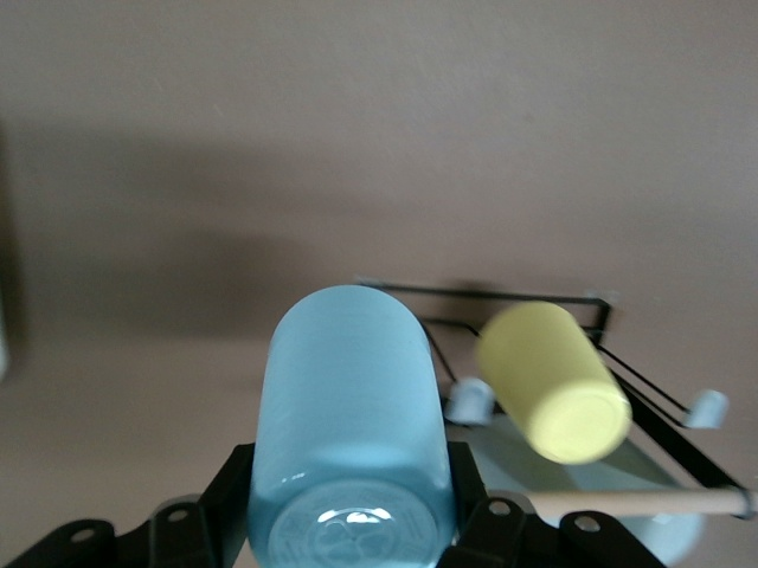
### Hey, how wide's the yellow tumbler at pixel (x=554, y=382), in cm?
Looks like 6.4 centimetres.

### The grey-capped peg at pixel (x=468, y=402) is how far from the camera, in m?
Estimated at 0.293 metres.

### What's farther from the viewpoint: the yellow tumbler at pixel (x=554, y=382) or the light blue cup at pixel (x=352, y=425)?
It's the yellow tumbler.

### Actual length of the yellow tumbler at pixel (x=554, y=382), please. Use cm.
Estimated 10.5 centimetres.

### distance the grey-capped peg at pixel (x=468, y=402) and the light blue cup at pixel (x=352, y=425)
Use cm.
Estimated: 18.3 centimetres.

